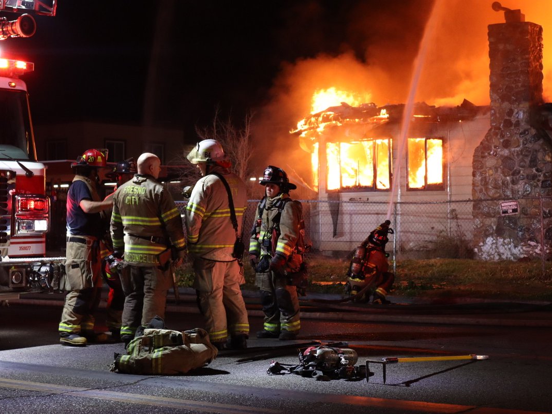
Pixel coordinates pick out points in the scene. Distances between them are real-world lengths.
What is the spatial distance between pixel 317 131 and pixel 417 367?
1410cm

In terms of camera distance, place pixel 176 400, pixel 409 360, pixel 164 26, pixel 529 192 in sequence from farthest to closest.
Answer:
pixel 164 26, pixel 529 192, pixel 409 360, pixel 176 400

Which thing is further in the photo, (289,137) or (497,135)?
(289,137)

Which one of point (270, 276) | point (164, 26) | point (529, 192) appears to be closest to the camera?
point (270, 276)

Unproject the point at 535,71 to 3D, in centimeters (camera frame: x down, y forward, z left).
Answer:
(-293, 1766, -560)

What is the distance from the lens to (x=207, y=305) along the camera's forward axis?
24.8 feet

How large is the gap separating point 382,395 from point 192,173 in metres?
22.7

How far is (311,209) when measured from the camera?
21.0 m

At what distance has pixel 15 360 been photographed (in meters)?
7.40

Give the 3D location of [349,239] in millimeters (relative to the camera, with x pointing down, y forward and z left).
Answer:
(794, 20126, -1805)

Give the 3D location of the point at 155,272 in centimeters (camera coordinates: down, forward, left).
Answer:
(60, 750, 110)

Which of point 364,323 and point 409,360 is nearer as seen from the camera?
point 409,360

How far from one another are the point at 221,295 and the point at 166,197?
1.05 meters

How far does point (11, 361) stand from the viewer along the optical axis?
7378 millimetres

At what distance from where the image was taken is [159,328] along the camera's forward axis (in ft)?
22.5

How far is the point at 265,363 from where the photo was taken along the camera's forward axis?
283 inches

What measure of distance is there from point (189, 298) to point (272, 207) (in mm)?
5500

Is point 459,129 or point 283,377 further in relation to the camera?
point 459,129

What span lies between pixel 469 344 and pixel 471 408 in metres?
2.92

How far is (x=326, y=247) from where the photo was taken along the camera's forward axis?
2048 cm

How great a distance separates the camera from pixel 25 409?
544 centimetres

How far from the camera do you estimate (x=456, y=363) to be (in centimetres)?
711

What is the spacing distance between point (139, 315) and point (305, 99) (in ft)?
58.6
